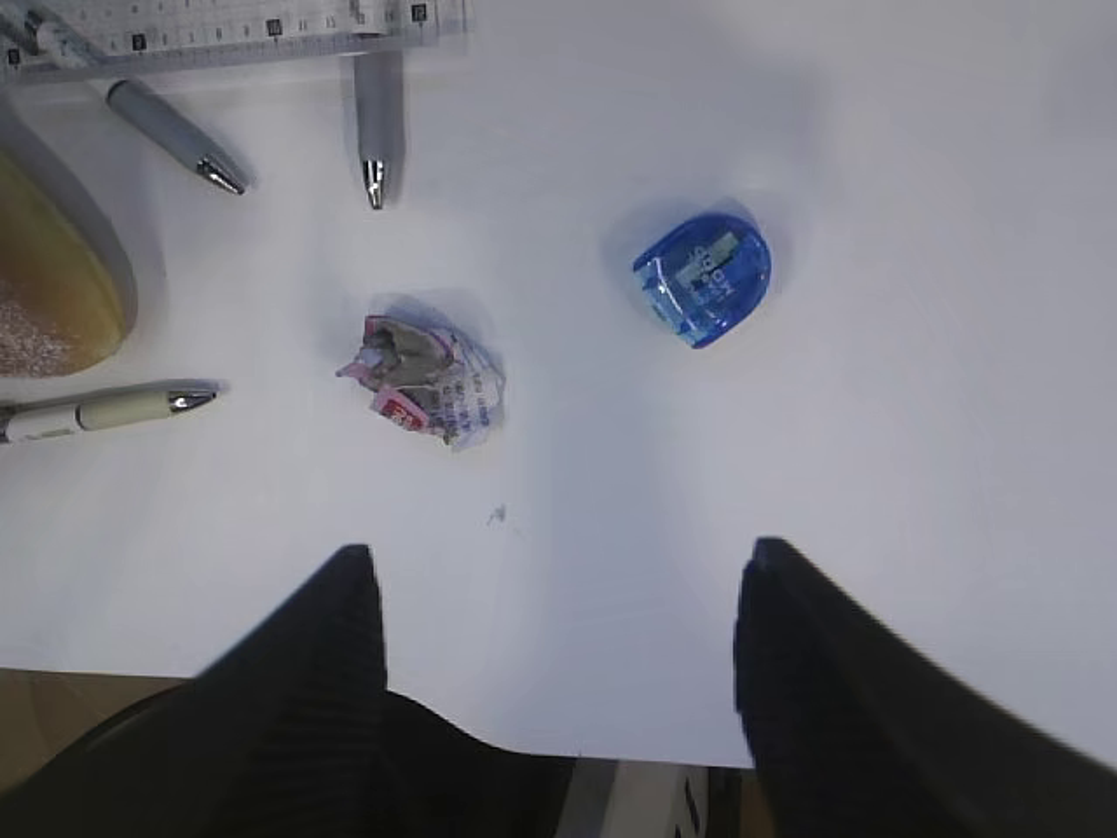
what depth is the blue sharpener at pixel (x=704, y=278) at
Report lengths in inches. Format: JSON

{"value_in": 10.6}

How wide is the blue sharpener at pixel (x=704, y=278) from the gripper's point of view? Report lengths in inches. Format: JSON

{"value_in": 1.6}

